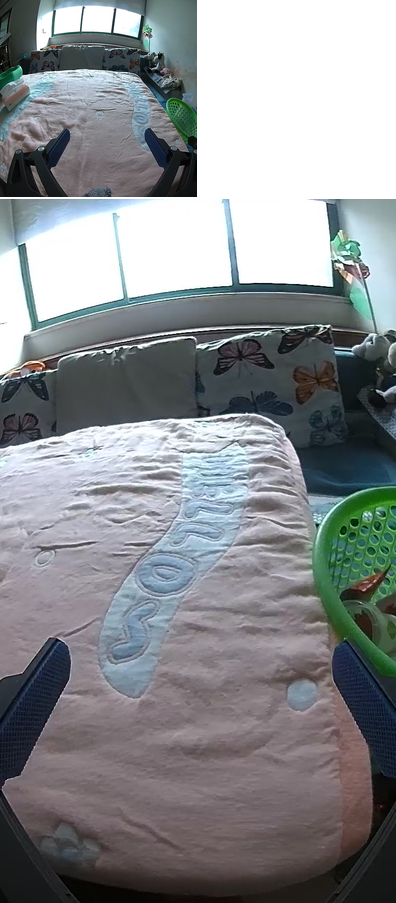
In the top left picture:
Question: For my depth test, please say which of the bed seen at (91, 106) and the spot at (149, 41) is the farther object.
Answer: spot at (149, 41)

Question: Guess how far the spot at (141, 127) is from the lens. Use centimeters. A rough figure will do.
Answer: 27

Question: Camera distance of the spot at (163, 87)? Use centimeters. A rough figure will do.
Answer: 92

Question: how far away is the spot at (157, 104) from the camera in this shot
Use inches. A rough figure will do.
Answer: 14

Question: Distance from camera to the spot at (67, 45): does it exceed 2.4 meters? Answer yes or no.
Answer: No

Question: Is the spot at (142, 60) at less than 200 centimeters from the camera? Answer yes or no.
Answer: Yes

